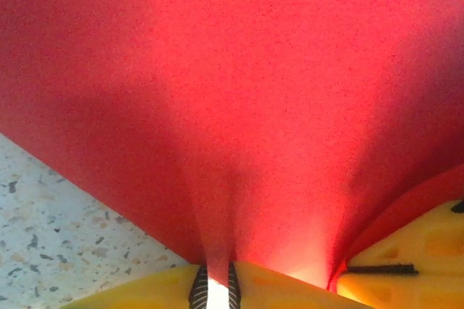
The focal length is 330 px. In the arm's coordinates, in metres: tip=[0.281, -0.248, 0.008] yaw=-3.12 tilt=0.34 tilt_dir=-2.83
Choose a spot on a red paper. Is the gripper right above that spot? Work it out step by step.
Red paper: at (249, 103)
Going straight down, the gripper lands at: (215, 277)
Error right in the image ≈ 0.008 m
Error up in the image ≈ 0.050 m
Image right, in the arm's axes = (cos(yaw), sin(yaw)) = (cos(-3.12), sin(-3.12)) = (-1.000, -0.022)
Image up, in the arm's axes = (-sin(yaw), cos(yaw)) = (0.022, -1.000)
Move = error right * image right + error up * image up = 0.008 * (-1.000, -0.022) + 0.050 * (0.022, -1.000) = (-0.007, -0.050) m
Goal = tip + move = (0.281, -0.248) + (-0.007, -0.050) = (0.274, -0.298) m
Distance to move = sqrt((-0.007)^2 + (-0.050)^2) = 0.050 m
Lined up (within 0.02 m)? 0.050 >= 0.02, so no
